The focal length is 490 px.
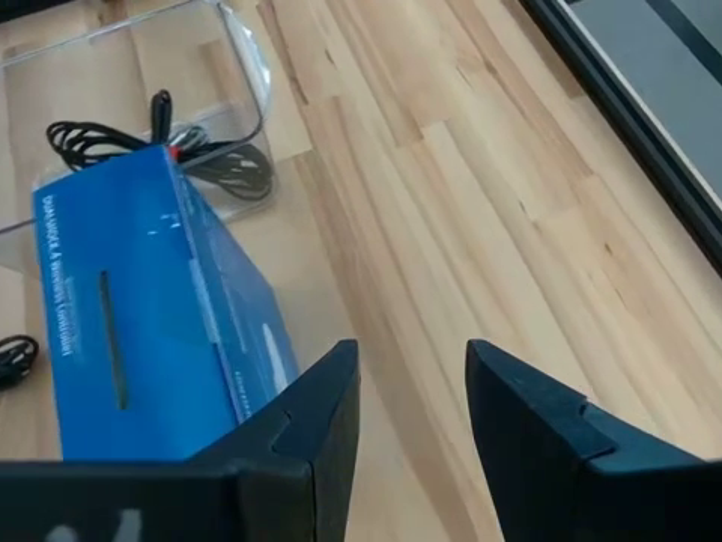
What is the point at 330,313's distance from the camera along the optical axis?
1.240 ft

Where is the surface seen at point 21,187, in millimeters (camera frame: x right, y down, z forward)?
(-311, -77, 454)

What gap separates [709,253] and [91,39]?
621mm

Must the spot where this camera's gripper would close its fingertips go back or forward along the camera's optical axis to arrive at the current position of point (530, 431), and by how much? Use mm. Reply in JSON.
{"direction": "back", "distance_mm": 36}

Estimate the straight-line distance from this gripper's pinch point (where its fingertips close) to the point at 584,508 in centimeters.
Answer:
5.3

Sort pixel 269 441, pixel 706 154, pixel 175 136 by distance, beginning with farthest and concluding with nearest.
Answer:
pixel 706 154
pixel 175 136
pixel 269 441

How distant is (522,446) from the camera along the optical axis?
0.076 meters

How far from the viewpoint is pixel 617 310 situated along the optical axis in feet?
1.174

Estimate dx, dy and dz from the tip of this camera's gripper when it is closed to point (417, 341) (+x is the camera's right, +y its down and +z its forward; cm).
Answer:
(2.9, 3.3, 25.5)

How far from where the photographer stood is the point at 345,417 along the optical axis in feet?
0.263

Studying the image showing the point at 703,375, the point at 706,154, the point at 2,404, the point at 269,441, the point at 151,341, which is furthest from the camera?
the point at 706,154

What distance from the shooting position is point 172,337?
7.34 inches

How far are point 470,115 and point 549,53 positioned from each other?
0.107 metres

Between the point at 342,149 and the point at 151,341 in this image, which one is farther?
the point at 342,149

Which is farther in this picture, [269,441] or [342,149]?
[342,149]

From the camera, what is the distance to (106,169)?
0.731 feet

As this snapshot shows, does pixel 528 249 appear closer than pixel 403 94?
Yes

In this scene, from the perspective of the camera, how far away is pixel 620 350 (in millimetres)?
346

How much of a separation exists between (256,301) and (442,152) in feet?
0.738

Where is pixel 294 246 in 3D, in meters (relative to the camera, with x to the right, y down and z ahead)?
(-0.055, -0.020, 0.404)

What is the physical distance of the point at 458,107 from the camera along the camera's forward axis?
446 mm

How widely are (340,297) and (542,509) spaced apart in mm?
316

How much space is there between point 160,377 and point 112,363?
20mm

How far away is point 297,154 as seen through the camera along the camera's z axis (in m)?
0.441

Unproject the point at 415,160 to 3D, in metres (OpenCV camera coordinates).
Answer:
(0.048, -0.096, 0.427)

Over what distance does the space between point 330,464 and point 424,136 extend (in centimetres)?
40.0

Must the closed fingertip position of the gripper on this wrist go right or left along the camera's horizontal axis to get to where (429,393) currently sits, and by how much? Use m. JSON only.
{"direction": "right", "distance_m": 0.035}
